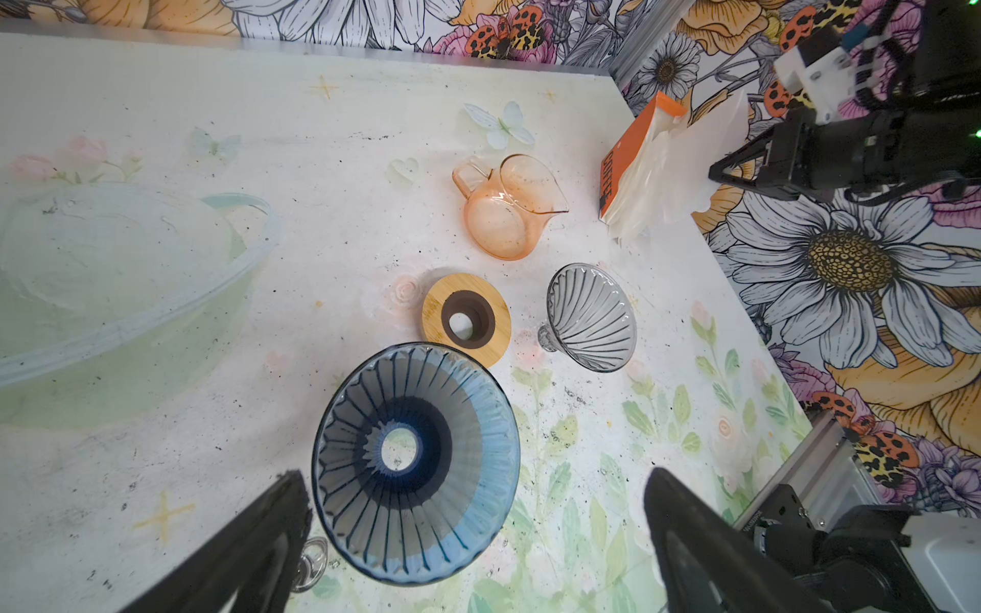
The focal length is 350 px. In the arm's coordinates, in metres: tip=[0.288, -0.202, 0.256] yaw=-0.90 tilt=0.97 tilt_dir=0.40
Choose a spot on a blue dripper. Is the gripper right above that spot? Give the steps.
Blue dripper: pixel (467, 414)
Spot straight below the gripper: (395, 483)
Gap right in the picture ≈ 0.032 m
Gap up in the picture ≈ 0.034 m
Picture right, in the arm's axes = (cos(yaw), sin(yaw)) = (cos(-0.90), sin(-0.90)) = (0.622, -0.783)
Picture up, in the arm's axes = (-sin(yaw), cos(yaw)) = (0.783, 0.622)
Move = gap right × picture right + gap up × picture up = 0.032 × (0.622, -0.783) + 0.034 × (0.783, 0.622) = (0.047, -0.004) m
Goal = tip + move = (0.288, -0.202) + (0.047, -0.004) = (0.335, -0.206) m
Distance to move = √(0.047² + (-0.004)²) = 0.047 m
Lined up (within 0.02 m)? 0.047 ≥ 0.02, so no
